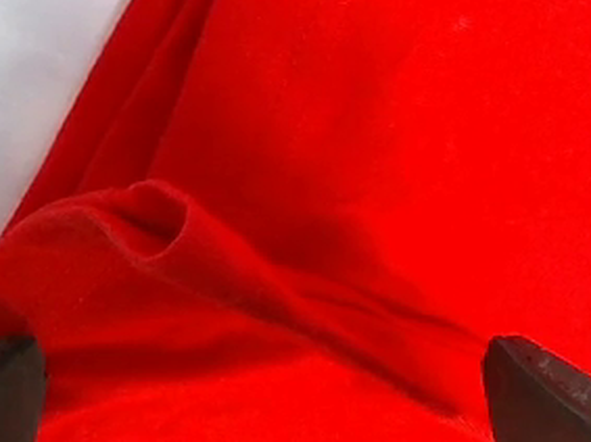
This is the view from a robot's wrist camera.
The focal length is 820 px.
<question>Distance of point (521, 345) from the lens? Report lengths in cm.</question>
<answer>13.6 cm from the camera.</answer>
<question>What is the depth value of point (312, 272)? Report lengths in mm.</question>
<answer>Somewhere near 171 mm.</answer>
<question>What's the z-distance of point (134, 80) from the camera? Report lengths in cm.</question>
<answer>Roughly 13.9 cm.</answer>
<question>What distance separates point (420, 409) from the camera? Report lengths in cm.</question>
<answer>Depth: 20.1 cm.</answer>
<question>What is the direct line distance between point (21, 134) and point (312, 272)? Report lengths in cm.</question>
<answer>Roughly 6.4 cm in a straight line.</answer>
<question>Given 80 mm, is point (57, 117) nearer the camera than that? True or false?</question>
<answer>False</answer>
